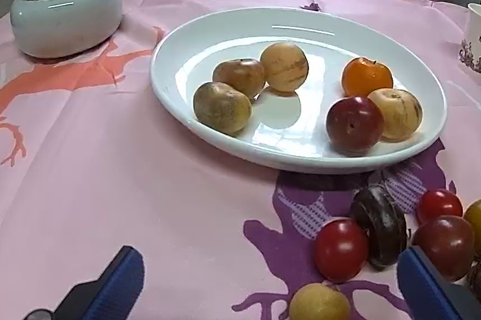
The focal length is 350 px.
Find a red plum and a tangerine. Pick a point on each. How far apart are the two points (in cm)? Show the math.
Red plum: at (354, 124), depth ≈ 22.0 cm
Tangerine: at (366, 77), depth ≈ 27.4 cm
Gap in the image plane ≈ 5.1 cm
Depth gap = 27.4 - 22.0 = 5.4 cm
Total distance = √(gap in the image plane² + depth gap²) = √(5.1² + 5.4²) = 7.4 cm
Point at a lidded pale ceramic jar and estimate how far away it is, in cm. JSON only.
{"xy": [64, 14], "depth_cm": 28.2}
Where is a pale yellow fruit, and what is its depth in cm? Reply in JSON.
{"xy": [318, 310], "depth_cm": 14.3}
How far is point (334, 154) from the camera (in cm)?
24.0
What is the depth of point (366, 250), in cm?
17.0
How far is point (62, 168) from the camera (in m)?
0.207
